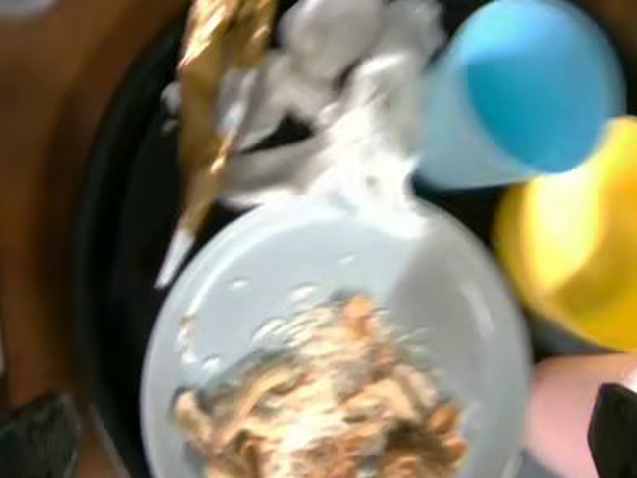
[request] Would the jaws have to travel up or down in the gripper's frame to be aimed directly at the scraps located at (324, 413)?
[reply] down
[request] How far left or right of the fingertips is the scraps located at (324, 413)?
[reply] 0.007 metres to the left
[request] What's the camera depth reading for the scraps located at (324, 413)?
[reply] 0.247 metres
